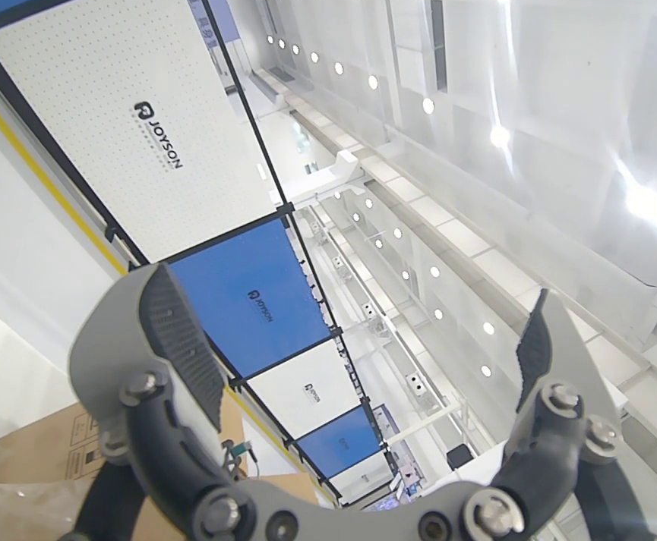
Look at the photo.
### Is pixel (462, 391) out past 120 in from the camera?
Yes

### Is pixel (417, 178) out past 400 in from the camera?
No

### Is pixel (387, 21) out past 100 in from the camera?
Yes

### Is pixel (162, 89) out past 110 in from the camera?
No

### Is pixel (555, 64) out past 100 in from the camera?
Yes

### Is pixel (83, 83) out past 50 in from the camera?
Yes

